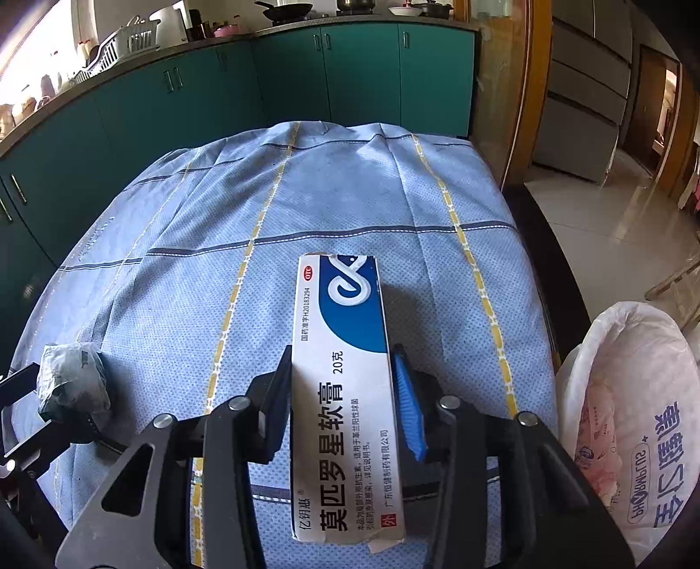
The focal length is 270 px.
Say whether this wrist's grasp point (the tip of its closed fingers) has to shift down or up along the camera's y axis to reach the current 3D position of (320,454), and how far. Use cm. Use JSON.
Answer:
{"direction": "down", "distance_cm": 2.4}

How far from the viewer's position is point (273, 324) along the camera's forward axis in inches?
5.84

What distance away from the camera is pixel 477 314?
0.468 feet

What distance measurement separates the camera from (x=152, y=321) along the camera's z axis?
0.16m

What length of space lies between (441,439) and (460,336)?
0.262ft

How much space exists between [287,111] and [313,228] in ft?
5.30

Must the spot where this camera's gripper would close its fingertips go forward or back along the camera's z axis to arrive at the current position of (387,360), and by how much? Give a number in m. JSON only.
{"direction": "back", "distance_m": 0.023}

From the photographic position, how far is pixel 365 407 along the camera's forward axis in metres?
0.09

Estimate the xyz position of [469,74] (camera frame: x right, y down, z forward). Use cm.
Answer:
(68.7, -117.3, 104.6)

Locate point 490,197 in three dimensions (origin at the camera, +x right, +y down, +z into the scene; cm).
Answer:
(13.1, -7.9, 21.2)

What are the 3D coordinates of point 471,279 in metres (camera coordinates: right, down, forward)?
(0.080, -0.003, 0.159)

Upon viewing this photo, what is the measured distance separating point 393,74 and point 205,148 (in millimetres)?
1357

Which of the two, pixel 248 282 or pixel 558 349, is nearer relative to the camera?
pixel 248 282

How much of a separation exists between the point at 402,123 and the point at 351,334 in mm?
1651

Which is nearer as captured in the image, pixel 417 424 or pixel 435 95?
pixel 417 424

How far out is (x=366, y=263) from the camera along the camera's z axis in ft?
0.45

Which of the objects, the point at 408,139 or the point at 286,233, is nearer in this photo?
the point at 286,233

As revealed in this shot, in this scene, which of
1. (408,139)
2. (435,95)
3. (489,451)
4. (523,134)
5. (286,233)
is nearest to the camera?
(489,451)

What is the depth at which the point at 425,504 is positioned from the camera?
0.278ft

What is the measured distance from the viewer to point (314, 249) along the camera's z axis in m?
0.18

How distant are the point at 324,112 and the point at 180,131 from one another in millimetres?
909

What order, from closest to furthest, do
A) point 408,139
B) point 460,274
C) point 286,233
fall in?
point 460,274
point 286,233
point 408,139

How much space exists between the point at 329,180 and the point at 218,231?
0.11 m

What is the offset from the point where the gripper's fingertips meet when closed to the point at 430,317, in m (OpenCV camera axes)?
(0.046, -0.018, 0.015)

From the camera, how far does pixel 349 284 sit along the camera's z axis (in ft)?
0.42

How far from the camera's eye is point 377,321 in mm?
117

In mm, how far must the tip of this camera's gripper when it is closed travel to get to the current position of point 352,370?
26
